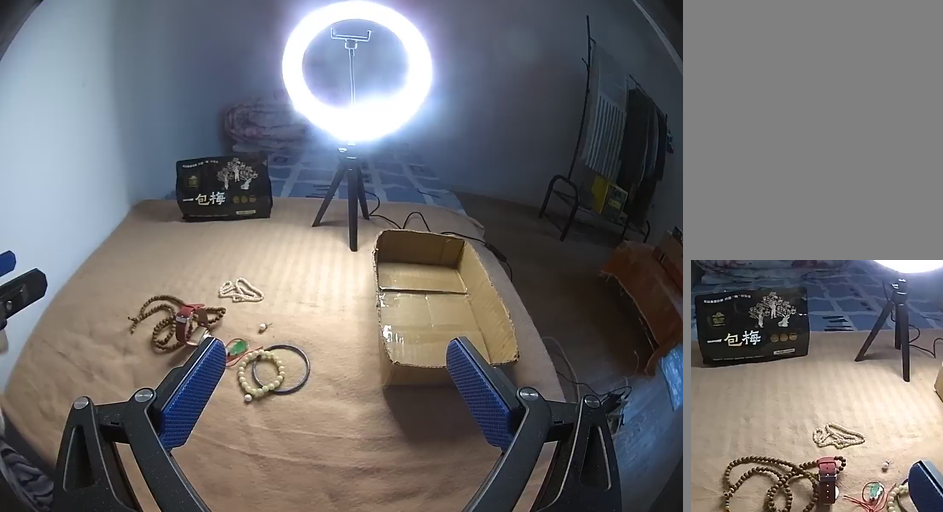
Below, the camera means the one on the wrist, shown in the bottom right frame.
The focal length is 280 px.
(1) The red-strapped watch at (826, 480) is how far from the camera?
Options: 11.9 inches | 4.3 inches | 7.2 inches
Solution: 11.9 inches
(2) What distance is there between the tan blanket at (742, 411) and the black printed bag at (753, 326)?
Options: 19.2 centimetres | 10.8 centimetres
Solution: 19.2 centimetres
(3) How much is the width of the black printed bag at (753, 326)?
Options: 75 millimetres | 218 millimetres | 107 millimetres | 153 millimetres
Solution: 153 millimetres
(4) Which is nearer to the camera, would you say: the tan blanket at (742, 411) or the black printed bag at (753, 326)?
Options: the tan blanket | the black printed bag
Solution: the tan blanket
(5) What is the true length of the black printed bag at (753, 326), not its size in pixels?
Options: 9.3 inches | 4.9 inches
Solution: 9.3 inches
